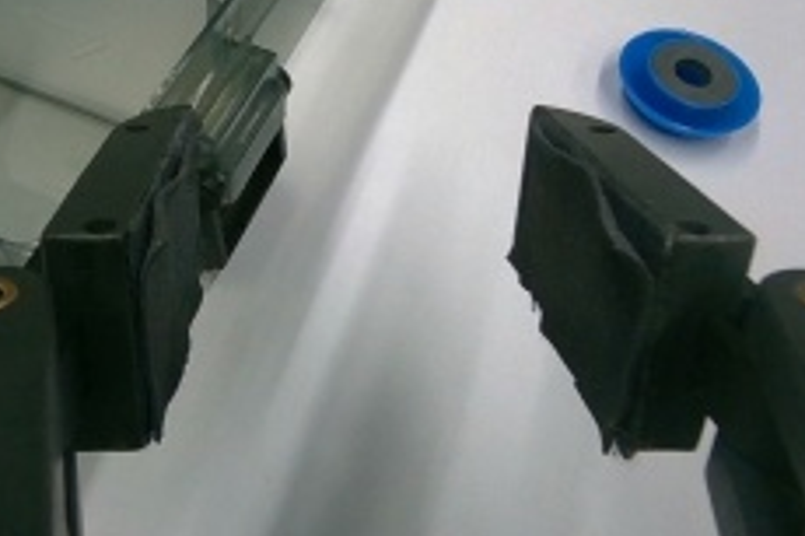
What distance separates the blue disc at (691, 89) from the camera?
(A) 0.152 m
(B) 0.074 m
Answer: A
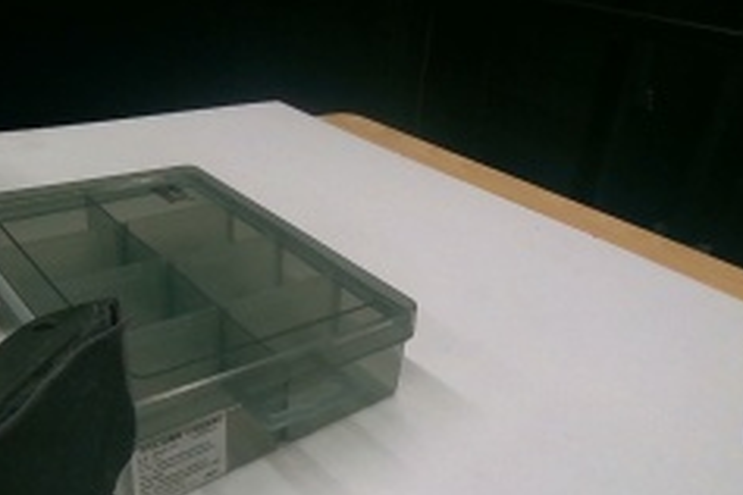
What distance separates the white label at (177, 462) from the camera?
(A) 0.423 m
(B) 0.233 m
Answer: B
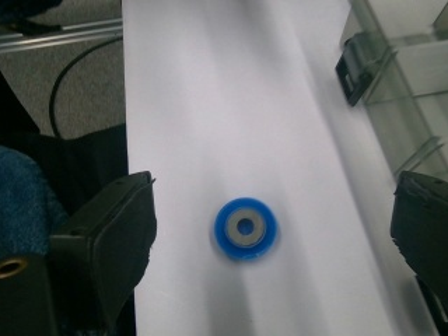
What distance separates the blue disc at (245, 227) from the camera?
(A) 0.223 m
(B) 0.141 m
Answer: B
